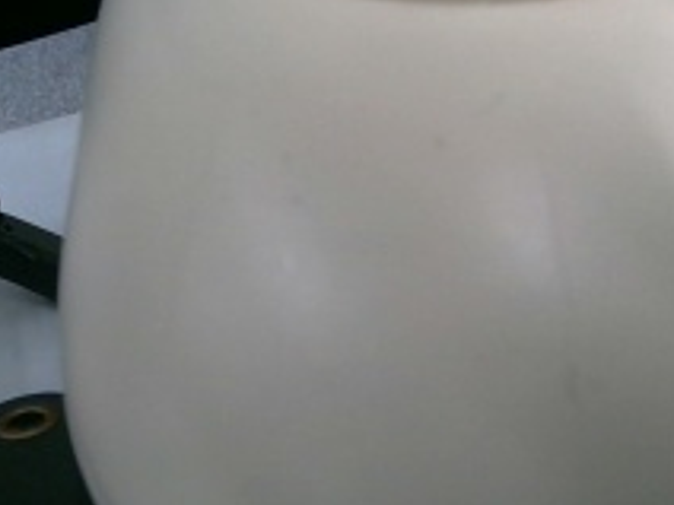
camera proximity pixel <36, 287> vs pixel <430, 357> - Pixel <430, 357>
3D dist pixel <379, 300> to pixel <65, 436> - 4.4 cm
camera-to-pixel <379, 300> distance - 5.8 cm
depth at pixel <49, 335> - 23.8 cm
estimated 3D distance, pixel <74, 462> to pixel <494, 312> - 4.9 cm
